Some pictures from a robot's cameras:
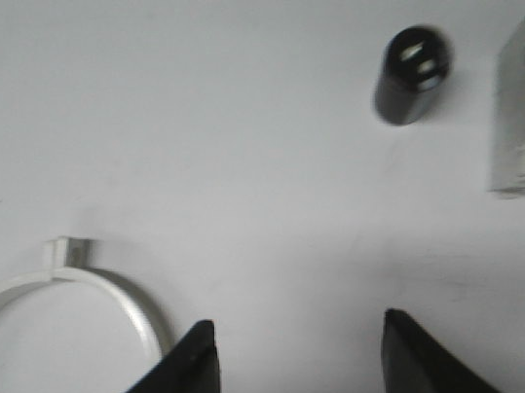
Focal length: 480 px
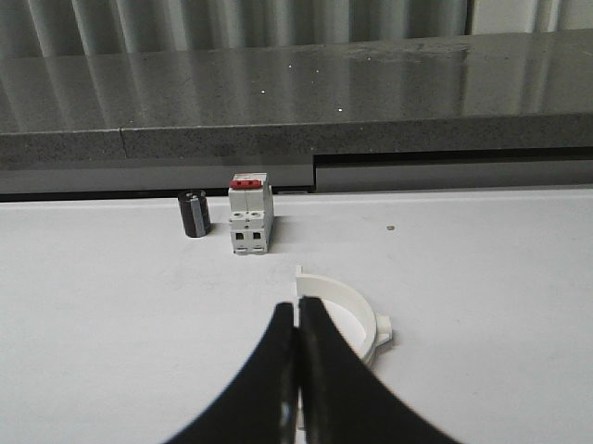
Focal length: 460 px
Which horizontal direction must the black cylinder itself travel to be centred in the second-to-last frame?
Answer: Left.
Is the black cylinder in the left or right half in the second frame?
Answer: Left.
